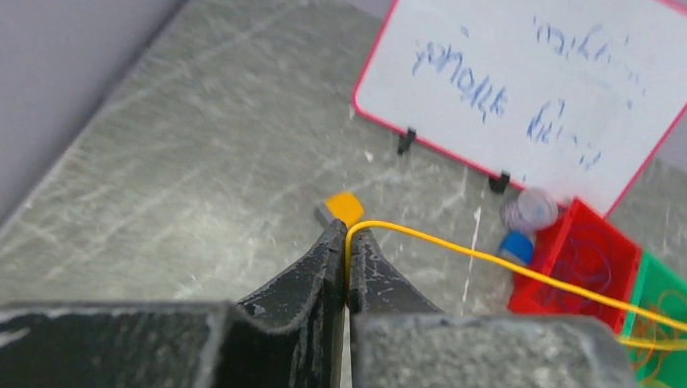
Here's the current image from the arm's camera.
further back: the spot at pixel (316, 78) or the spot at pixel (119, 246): The spot at pixel (316, 78)
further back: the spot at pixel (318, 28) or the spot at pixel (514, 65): The spot at pixel (318, 28)
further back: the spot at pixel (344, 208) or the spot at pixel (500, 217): The spot at pixel (500, 217)
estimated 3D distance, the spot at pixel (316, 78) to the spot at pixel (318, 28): 4.0 inches
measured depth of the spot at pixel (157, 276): 18.9 inches
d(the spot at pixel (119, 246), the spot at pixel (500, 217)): 19.5 inches
